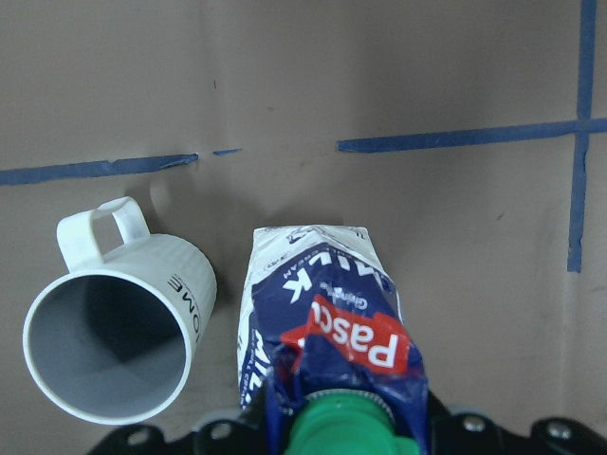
sensor-to-spot at pixel (x=6, y=89) distance:
27.6 cm
distance between the spot at pixel (x=207, y=238) and the spot at pixel (x=482, y=369):
22.7 cm
farther from viewpoint the spot at pixel (x=303, y=241) vs the spot at pixel (x=460, y=346):
the spot at pixel (x=460, y=346)
the spot at pixel (x=207, y=238) range from camera:
30.3 cm
the spot at pixel (x=534, y=314) camera range:
32.5 cm
the spot at pixel (x=482, y=369) camera distance:
33.4 cm
